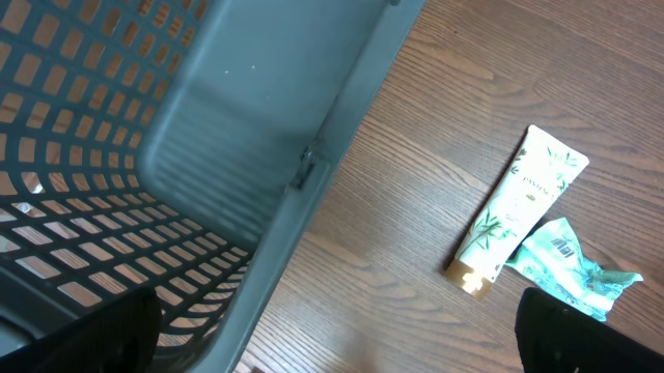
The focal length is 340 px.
Distance from the claw tips to the basket at pixel <185, 103> is estimated at 447 millimeters.
The tube at pixel <547, 165> lies roughly 391 millimeters from the fingertips.
